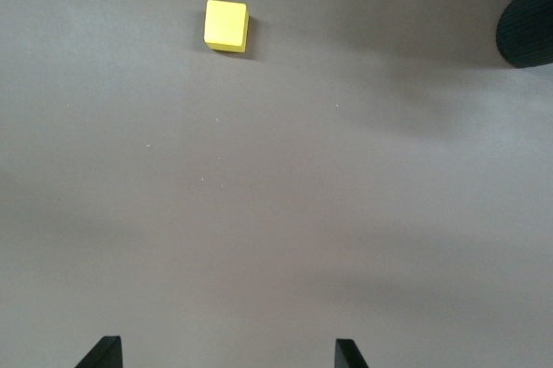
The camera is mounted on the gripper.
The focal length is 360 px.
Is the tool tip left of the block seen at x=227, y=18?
no

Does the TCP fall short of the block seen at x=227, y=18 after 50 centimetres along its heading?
no

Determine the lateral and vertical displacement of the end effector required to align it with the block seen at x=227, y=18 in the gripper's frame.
2.1 centimetres to the left, 27.4 centimetres up

